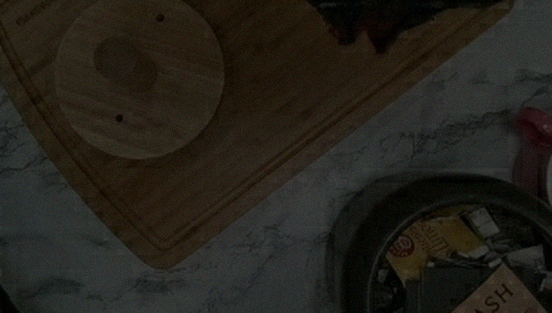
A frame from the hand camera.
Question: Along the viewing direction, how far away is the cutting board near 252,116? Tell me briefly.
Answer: I'd say 48.6 cm.

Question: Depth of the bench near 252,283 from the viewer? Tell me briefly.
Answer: Looks like 50.2 cm.

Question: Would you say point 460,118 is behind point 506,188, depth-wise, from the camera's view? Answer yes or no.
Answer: yes

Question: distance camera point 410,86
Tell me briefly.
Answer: Point 410,86 sits about 48.8 cm away.

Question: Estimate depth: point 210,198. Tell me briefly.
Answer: Around 48.5 cm.

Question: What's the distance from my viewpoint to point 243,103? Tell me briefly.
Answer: 48.6 cm.

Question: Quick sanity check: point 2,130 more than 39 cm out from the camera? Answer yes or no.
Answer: yes

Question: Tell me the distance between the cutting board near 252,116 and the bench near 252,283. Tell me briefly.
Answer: 14.8 cm or so.

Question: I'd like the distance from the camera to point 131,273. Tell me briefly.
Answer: I'd estimate 50.2 cm.

